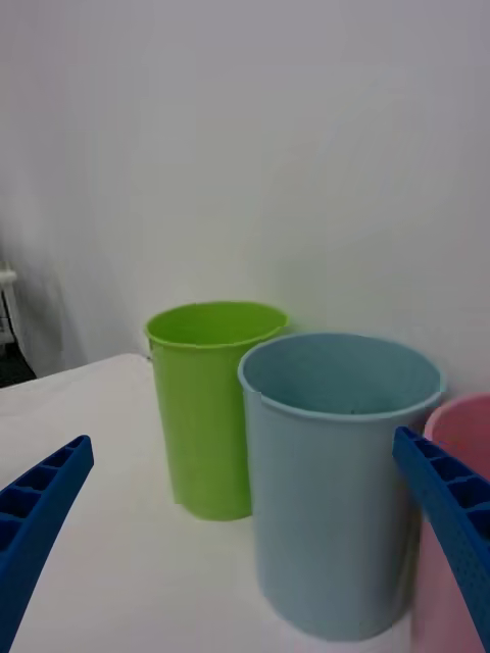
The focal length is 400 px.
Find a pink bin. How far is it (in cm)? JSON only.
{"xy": [439, 613], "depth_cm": 22.5}
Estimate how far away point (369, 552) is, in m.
0.300
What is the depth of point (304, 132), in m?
0.422
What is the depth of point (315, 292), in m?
0.464
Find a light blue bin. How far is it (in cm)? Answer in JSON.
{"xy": [332, 515], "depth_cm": 29.1}
